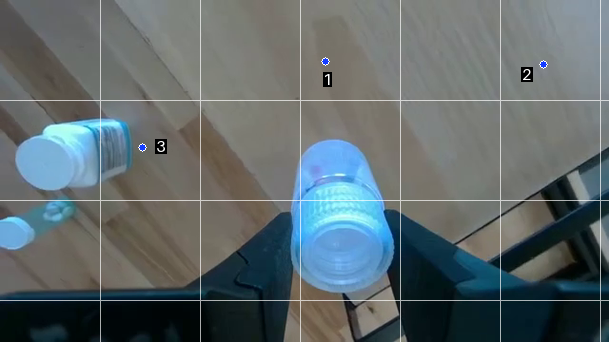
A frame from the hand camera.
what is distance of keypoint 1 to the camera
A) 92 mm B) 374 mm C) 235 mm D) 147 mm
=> D
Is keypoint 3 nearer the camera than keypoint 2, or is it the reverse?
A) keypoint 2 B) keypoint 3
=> A
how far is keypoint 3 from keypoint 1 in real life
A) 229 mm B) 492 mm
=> A
